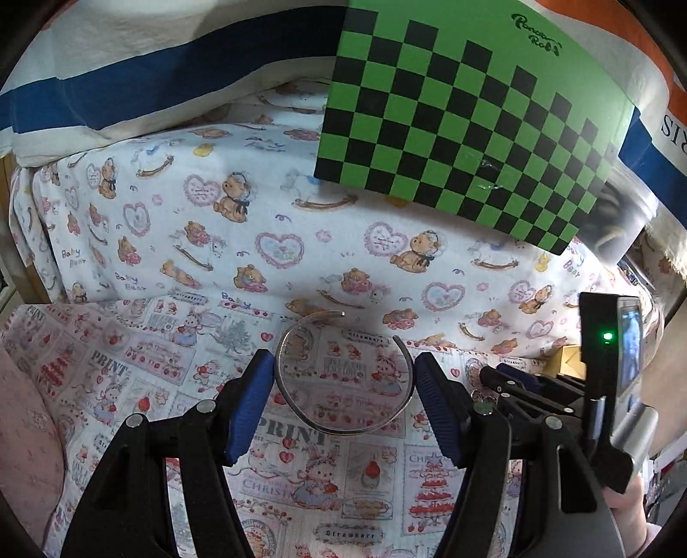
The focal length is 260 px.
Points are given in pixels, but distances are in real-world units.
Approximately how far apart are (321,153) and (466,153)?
7.1 cm

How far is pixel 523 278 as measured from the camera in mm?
178

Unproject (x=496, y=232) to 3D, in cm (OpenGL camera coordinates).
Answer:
(10.6, 3.7, -15.6)

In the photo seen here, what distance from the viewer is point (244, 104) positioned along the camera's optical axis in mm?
199

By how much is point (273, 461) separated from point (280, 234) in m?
0.153

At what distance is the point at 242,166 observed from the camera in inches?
5.73

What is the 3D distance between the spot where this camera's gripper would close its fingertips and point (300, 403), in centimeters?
7.2

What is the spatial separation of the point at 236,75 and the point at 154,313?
0.741ft

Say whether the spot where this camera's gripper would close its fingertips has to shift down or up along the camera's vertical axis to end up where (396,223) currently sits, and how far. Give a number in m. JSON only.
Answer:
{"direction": "up", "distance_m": 0.075}

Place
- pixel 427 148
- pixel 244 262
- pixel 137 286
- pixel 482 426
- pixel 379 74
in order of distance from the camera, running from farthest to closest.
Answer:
pixel 137 286
pixel 244 262
pixel 427 148
pixel 379 74
pixel 482 426

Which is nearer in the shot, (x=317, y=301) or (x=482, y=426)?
(x=482, y=426)

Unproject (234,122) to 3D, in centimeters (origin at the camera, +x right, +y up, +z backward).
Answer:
(-10.6, 16.2, -20.8)

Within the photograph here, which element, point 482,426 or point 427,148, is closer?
point 482,426

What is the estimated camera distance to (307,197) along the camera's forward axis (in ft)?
0.511

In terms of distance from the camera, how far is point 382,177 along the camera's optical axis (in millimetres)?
123

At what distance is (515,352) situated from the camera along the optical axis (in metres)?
0.246

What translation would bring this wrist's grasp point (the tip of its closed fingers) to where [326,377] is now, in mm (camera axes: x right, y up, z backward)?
(-11, -35, -64)

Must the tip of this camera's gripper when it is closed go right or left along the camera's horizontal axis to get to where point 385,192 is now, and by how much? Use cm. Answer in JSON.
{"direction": "right", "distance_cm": 2.3}

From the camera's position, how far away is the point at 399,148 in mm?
110

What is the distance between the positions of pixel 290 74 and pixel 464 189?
7.40 inches

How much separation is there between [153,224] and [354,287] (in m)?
0.174

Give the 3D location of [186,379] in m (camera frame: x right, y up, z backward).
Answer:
(-0.119, -0.071, -0.168)

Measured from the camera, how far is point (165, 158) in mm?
139

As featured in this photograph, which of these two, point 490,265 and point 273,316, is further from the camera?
point 273,316

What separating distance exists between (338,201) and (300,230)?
34 mm

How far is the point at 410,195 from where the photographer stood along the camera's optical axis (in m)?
0.128

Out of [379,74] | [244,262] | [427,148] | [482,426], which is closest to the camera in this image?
[482,426]
